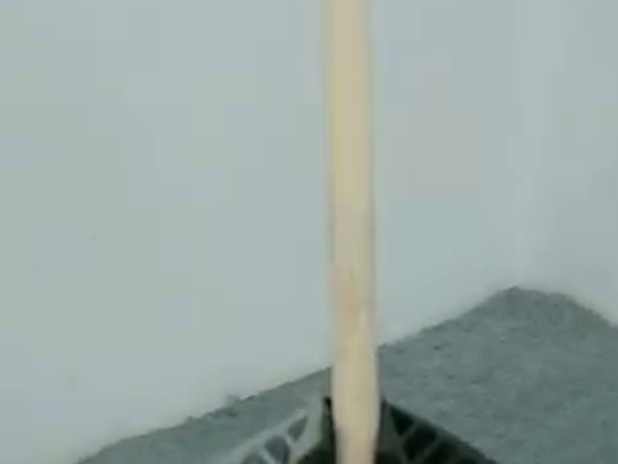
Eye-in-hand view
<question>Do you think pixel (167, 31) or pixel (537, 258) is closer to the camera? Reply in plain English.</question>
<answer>Pixel (167, 31), I think.</answer>
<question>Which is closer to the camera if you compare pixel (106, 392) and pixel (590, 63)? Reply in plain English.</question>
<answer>Pixel (106, 392) is closer to the camera.</answer>
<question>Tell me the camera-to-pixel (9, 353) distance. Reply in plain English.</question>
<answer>I'd estimate 51.1 cm.</answer>
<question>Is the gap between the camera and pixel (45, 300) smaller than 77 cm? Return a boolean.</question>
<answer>true</answer>
